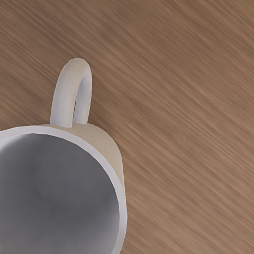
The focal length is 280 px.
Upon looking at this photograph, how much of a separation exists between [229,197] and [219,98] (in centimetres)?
8.1

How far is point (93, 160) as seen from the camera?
215 mm

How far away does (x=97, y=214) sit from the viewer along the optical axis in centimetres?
19.2

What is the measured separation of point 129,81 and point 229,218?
0.451ft

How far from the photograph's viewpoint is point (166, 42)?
217mm

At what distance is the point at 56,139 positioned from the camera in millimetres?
213

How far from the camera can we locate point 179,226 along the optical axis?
0.22 metres

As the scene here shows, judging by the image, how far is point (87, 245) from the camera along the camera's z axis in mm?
149

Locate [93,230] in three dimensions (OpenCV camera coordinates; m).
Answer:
(-0.020, 0.062, 0.166)

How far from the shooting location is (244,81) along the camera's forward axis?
22.1cm

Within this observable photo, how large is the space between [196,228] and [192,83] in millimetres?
118

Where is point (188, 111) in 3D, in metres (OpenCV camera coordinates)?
(0.049, -0.013, 0.220)

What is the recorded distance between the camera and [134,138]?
21.9 centimetres

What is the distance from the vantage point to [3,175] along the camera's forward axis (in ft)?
0.52

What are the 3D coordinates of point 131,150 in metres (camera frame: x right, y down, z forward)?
(0.004, 0.019, 0.219)

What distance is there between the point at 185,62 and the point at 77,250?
0.509ft

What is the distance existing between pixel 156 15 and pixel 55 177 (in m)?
0.15

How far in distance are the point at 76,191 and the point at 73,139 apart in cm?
11.8
